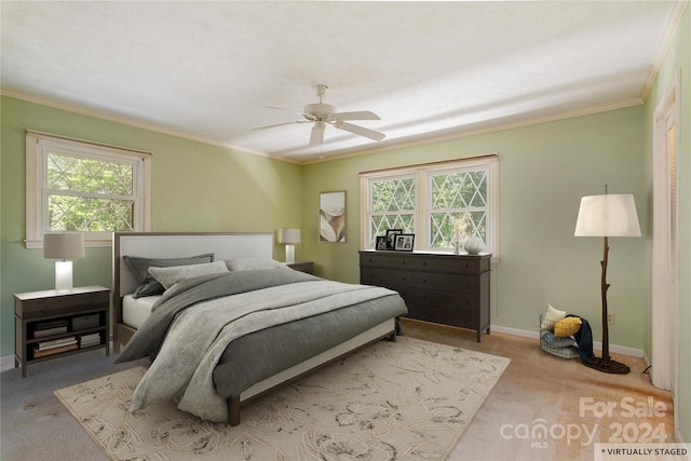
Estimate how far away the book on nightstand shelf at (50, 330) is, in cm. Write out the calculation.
Endpoints: (33, 331), (68, 324)
Real size ≈ 31.5 cm
Size in pixels = √((68 - 33)² + (331 - 324)²) = 36 px
Focal length ≈ 350 px
Distance = focal length · real size / size in pixels = 350 · 31.5 / 36 = 306.2 cm
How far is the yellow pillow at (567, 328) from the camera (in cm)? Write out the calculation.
Endpoints: (553, 326), (580, 326)
Real size ≈ 26.8 cm
Size in pixels = 580 - 553 = 27 px
Distance = focal length · real size / size in pixels = 350 · 26.8 / 27 = 347.4 cm
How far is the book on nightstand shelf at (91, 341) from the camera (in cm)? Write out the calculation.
Endpoints: (79, 342), (101, 338)
Real size ≈ 21.1 cm
Size in pixels = √((101 - 79)² + (342 - 338)²) = 22 px
Distance = focal length · real size / size in pixels = 350 · 21.1 / 22 = 335.7 cm
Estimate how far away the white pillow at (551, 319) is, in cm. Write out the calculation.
Endpoints: (554, 307), (541, 330)
Real size ≈ 26.4 cm
Size in pixels = √((554 - 541)² + (330 - 307)²) = 26 px
Distance = focal length · real size / size in pixels = 350 · 26.4 / 26 = 355.4 cm
